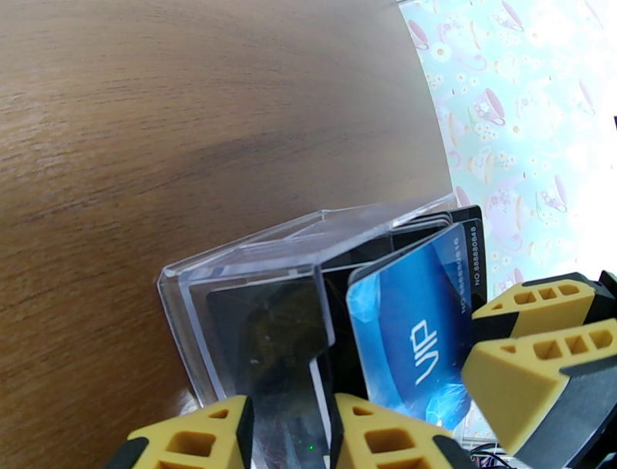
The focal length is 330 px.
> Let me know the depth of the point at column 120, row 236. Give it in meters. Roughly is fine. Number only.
0.08
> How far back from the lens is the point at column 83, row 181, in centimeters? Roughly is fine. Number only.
7
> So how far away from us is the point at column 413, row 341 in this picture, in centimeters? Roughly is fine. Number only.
9
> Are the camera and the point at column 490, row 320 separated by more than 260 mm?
No.
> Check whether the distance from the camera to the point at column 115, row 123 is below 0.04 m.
No.
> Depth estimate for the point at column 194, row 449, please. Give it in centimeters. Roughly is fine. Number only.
7
